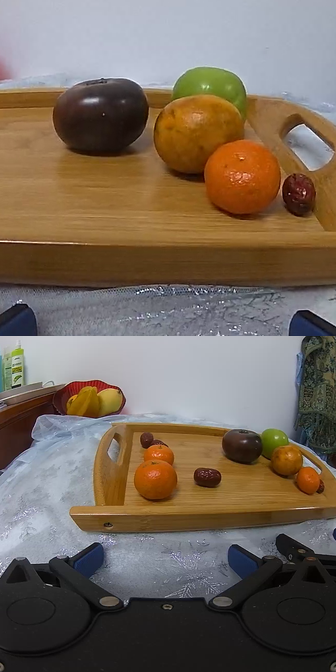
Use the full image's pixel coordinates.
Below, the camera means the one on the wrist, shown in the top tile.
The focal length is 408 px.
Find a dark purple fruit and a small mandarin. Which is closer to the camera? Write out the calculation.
Dark purple fruit: pixel (101, 116), depth ≈ 25.1 cm
Small mandarin: pixel (241, 177), depth ≈ 19.6 cm
Compare the depths: 19.6 < 25.1
Answer: small mandarin
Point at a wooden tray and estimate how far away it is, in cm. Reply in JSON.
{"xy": [71, 249], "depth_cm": 15.3}
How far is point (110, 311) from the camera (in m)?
0.16
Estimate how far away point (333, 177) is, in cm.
22.1
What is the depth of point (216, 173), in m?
0.20
